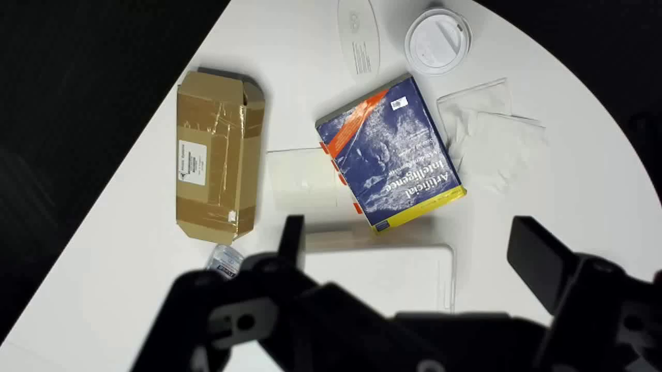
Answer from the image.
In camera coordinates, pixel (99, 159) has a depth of 1.54 metres.
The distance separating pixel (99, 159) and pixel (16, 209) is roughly 0.47 metres.
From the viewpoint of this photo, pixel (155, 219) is 0.76 metres away.
